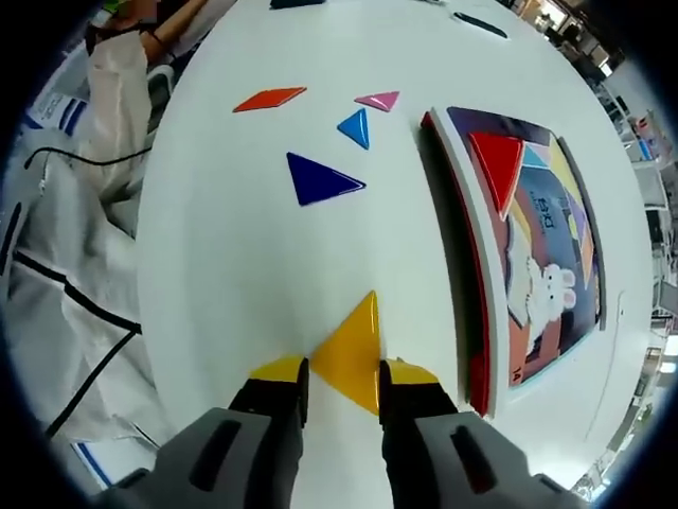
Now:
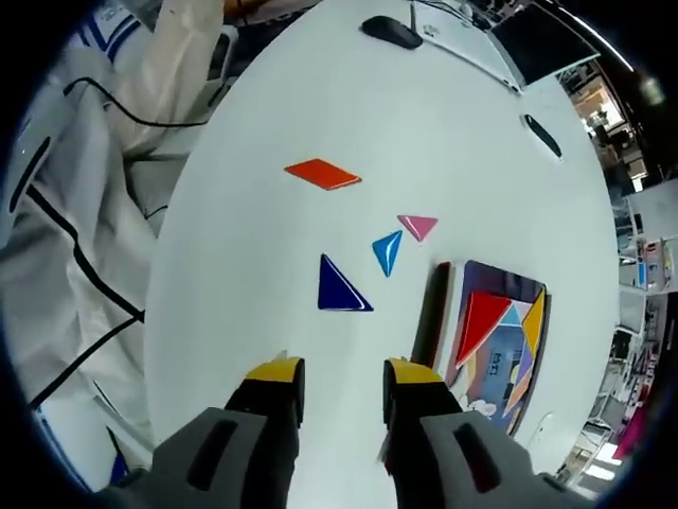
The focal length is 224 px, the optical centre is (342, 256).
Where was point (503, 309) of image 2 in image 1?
[518, 148]
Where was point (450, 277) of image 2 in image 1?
[436, 124]
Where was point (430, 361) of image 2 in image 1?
[466, 221]
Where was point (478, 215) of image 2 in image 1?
[441, 82]
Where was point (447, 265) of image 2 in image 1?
[427, 115]
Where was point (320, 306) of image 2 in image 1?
[302, 203]
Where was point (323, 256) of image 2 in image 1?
[289, 154]
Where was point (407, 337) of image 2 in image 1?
[423, 206]
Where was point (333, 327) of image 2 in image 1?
[326, 220]
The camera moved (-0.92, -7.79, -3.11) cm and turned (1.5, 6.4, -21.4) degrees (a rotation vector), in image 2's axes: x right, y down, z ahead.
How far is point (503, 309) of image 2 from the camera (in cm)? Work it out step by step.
Match in image 1: (518, 148)
Lens distortion: too large to triangulate
Depth ≈ 16.8 cm
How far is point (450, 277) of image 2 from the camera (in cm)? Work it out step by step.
Match in image 1: (436, 124)
Lens distortion: too large to triangulate
Depth ≈ 16.3 cm
